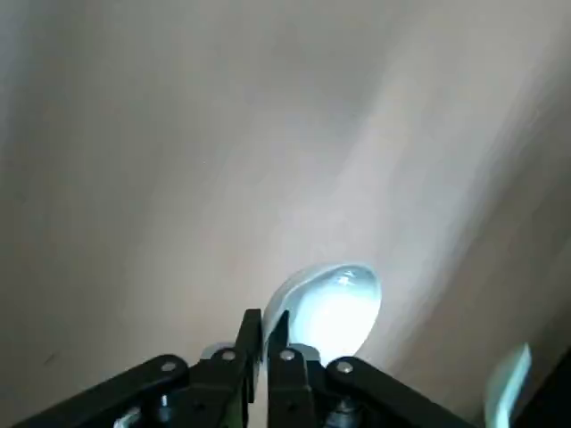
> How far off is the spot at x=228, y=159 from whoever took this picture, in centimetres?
Close to 33.7 centimetres.
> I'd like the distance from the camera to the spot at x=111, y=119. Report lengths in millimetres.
Looks like 282 millimetres.
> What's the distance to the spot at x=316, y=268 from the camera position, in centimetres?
The depth is 14.1 centimetres.
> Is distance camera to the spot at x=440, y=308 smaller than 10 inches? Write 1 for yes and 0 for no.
0
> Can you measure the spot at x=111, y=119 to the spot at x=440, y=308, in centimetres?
roughly 58.2 centimetres
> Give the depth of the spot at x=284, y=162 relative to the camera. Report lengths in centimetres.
About 36.4 centimetres.
